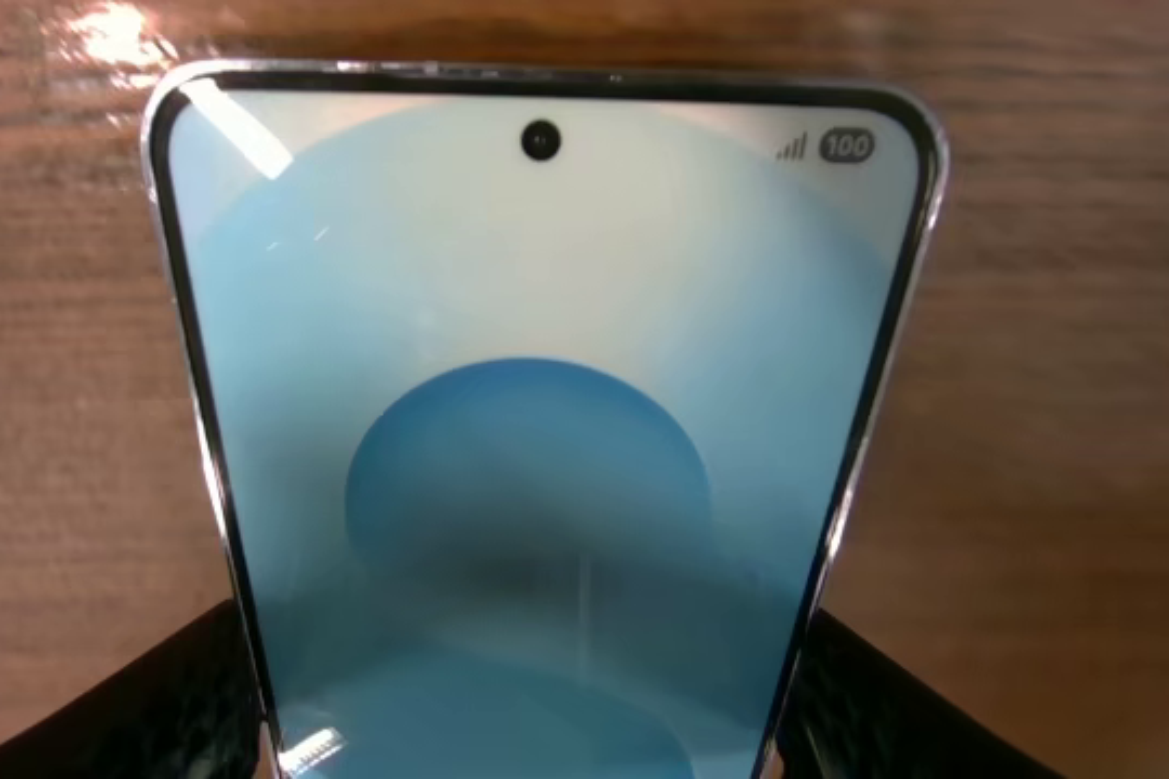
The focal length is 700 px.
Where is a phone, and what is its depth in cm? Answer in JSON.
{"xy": [544, 278], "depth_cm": 7.0}
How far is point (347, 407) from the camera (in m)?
0.076
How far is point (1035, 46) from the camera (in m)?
0.073
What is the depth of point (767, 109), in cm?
6.3
